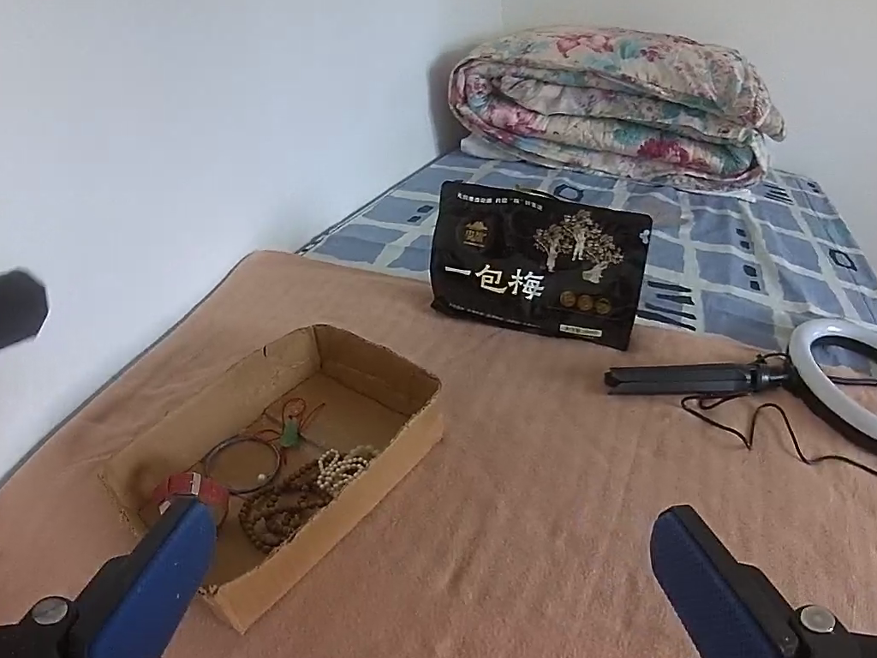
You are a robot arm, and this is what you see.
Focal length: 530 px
**Ignore everything else; how wide is the black snack bag? In inches, please. A rough figure will do. Just the number.**
6

**How far is the black snack bag from me, looking through this camera? In inches, please. A rough figure will do. Just the number.**
22

**How long do you think the black snack bag is? In inches, please. A rough figure will do. Just the number.**
9

